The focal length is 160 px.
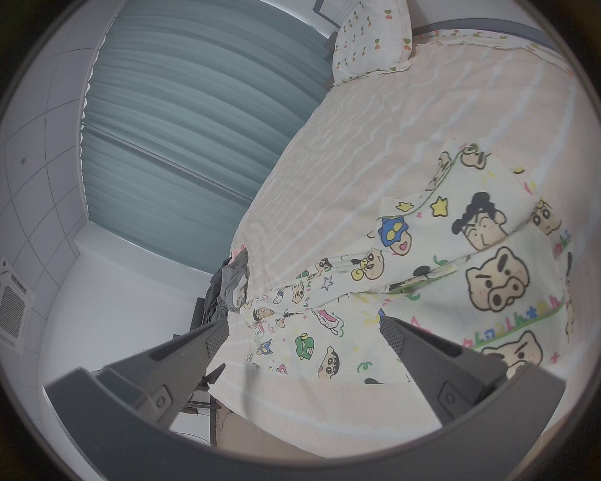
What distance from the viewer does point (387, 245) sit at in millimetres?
172

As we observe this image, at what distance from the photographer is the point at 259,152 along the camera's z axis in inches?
54.24

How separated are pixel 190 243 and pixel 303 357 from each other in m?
2.35

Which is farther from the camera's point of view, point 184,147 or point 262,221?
point 184,147

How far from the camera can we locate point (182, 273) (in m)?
2.21

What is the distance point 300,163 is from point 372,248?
62.1 cm

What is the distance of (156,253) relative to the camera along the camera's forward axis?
2.03 m

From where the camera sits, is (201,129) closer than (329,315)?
No

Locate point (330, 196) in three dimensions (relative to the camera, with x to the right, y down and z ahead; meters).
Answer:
(0.070, -0.103, 0.367)

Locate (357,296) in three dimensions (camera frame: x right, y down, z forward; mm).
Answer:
(70, 67, 185)

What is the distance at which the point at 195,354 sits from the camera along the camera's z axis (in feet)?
0.18

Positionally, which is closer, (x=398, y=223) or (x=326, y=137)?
(x=398, y=223)

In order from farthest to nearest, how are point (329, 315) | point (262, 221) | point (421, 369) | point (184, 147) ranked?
1. point (184, 147)
2. point (262, 221)
3. point (329, 315)
4. point (421, 369)

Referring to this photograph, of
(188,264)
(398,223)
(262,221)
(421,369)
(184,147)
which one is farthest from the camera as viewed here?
(188,264)

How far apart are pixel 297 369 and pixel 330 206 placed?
0.32m

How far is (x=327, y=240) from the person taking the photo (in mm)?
312

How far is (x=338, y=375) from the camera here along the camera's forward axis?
170mm

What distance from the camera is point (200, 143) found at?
1.22m

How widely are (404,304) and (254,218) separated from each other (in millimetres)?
1049

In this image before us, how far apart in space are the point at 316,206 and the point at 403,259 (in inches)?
10.97

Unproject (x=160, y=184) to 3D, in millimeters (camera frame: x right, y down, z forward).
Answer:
(-1531, -621, 1381)

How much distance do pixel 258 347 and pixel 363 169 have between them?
1.459 feet

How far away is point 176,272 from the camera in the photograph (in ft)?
7.08
